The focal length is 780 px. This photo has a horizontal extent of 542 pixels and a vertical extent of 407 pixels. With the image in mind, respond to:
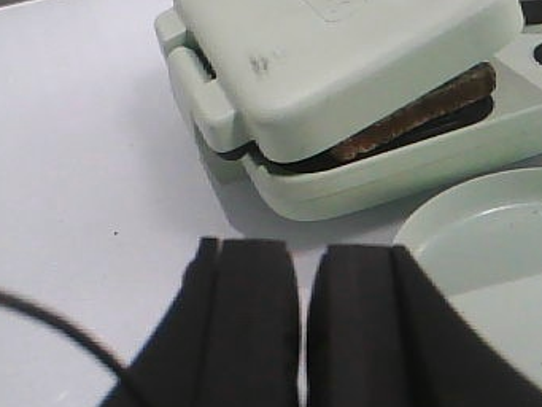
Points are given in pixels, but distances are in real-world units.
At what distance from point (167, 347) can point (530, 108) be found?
390 mm

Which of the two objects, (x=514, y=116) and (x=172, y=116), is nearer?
(x=514, y=116)

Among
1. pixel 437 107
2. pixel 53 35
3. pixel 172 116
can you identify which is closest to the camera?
pixel 437 107

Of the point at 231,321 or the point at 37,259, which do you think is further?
the point at 37,259

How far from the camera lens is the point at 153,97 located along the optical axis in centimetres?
63.9

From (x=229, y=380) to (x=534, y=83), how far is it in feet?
1.36

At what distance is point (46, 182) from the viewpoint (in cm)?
55.7

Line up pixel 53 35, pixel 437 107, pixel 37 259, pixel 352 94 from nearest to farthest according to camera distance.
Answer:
pixel 352 94 < pixel 437 107 < pixel 37 259 < pixel 53 35

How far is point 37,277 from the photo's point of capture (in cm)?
47.6

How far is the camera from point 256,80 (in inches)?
16.54

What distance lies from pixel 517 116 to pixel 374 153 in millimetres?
87

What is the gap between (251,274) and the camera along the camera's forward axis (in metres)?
0.10

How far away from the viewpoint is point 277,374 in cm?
8.5

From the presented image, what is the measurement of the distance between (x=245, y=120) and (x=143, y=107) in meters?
0.23

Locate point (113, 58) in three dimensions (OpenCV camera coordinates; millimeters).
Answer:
(-144, -133, 712)

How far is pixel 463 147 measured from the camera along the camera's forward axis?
0.43 metres

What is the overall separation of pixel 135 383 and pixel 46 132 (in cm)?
56.3

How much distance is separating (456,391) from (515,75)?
421 millimetres

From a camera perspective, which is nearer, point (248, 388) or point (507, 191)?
point (248, 388)

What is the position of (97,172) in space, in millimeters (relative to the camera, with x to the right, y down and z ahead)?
(-122, -22, 559)

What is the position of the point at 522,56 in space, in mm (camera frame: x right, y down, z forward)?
(160, -93, 484)

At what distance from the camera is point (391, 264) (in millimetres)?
108

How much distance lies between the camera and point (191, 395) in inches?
3.23
